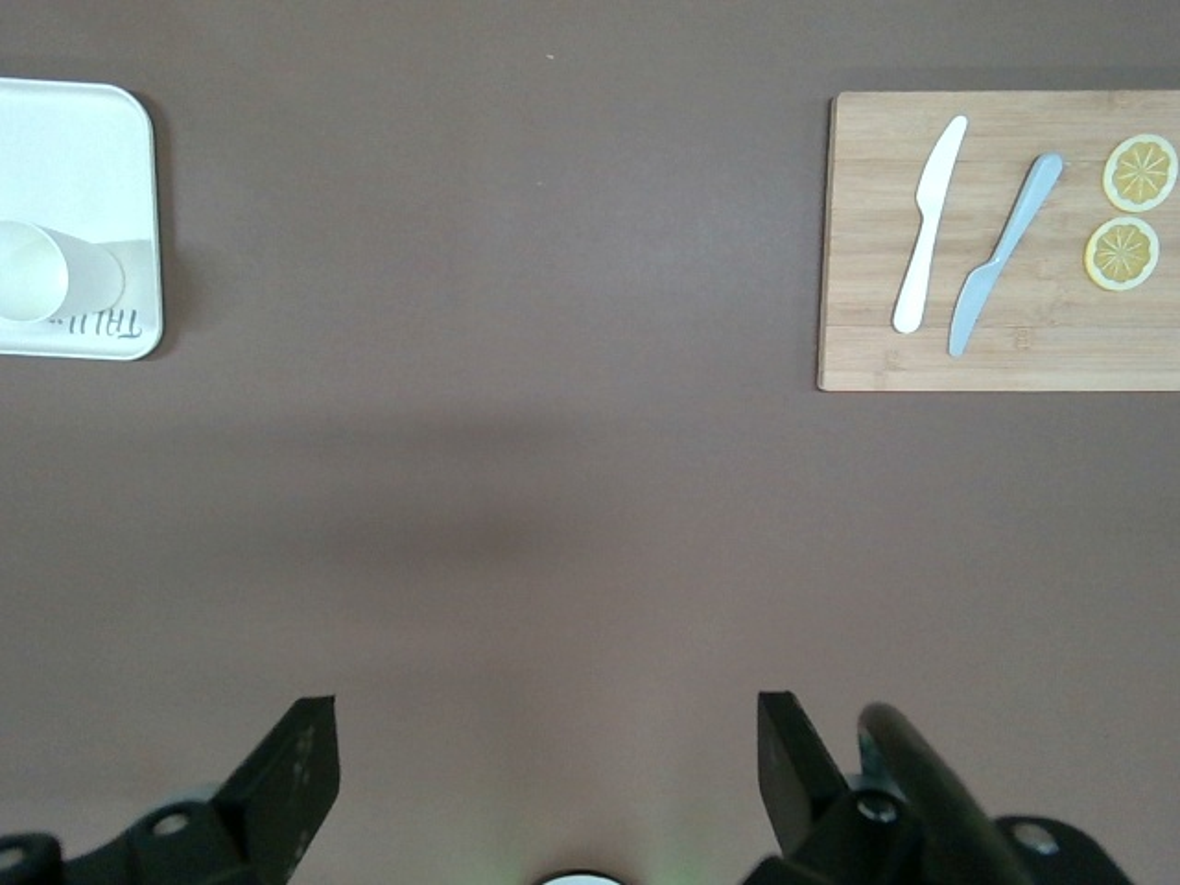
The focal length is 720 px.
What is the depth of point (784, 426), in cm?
62.3
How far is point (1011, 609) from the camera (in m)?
0.651
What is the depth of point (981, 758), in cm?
67.6
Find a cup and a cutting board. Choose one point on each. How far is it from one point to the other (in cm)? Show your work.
Cup: pixel (56, 275), depth ~ 59.6 cm
Cutting board: pixel (1051, 330), depth ~ 60.1 cm
Gap in the image plane ~ 84.4 cm
Depth gap = 60.1 - 59.6 = 0.5 cm
Straight-line distance = sqrt(gap in the image plane**2 + depth gap**2) = sqrt(84.4**2 + 0.5**2) = 84.4 cm
